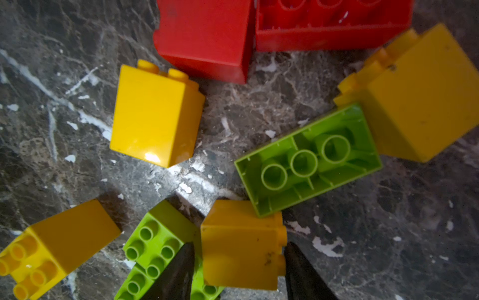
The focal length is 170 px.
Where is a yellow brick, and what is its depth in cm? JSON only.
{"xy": [241, 262], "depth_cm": 8.4}
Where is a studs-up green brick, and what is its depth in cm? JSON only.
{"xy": [152, 241], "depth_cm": 10.3}
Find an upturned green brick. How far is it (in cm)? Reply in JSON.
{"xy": [308, 160], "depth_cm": 8.7}
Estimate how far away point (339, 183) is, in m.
0.08
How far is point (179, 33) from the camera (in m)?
0.07
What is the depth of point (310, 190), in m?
0.09
